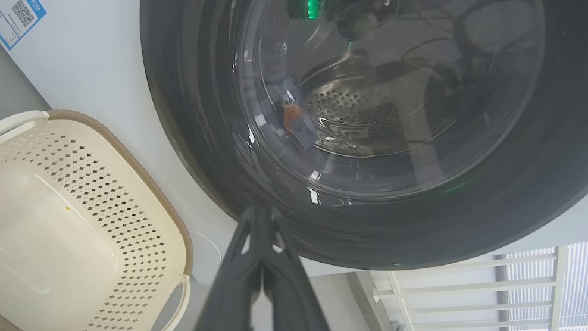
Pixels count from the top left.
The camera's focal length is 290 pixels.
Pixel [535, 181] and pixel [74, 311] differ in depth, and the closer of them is pixel [535, 181].
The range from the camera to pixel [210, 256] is 526 mm.
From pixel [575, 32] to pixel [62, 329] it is 640 mm.
